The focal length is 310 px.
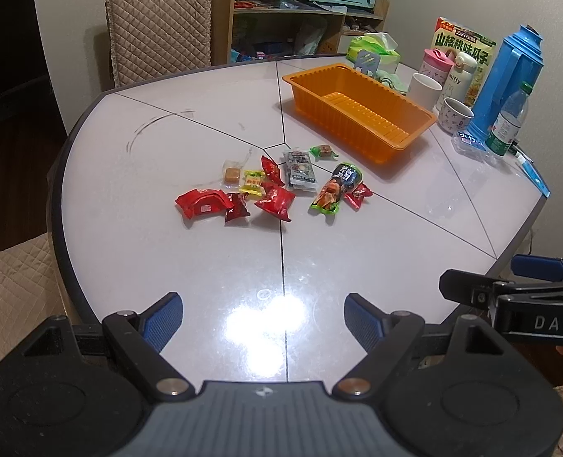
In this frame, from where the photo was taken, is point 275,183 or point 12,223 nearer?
point 275,183

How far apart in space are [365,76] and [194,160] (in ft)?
1.462

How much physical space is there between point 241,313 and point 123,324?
263 mm

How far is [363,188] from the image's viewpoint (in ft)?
1.511

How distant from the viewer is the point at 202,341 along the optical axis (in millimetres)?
311

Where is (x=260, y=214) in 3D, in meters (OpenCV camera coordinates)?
(-0.029, -0.019, 0.428)

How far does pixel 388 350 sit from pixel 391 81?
814 millimetres

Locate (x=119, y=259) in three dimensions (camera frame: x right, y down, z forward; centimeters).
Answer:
(-20.2, 4.0, 35.1)

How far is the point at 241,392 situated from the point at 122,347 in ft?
0.117

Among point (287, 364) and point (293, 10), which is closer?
point (287, 364)

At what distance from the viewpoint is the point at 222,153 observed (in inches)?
19.53

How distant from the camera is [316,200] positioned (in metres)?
0.439

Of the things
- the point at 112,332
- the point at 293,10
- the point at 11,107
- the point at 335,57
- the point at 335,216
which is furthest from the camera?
the point at 11,107

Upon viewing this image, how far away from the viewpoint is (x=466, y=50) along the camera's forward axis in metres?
0.690

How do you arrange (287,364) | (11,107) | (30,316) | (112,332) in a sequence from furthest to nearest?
(11,107)
(30,316)
(287,364)
(112,332)

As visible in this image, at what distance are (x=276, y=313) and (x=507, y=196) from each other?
23.19 inches

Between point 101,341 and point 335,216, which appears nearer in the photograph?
point 101,341

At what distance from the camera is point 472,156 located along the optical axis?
0.625 metres

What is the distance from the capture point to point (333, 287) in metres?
0.376

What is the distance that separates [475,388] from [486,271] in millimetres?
478

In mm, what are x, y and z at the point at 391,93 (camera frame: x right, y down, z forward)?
(247, -295, 611)

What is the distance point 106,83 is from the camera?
4.046 feet

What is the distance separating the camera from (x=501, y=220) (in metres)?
0.512
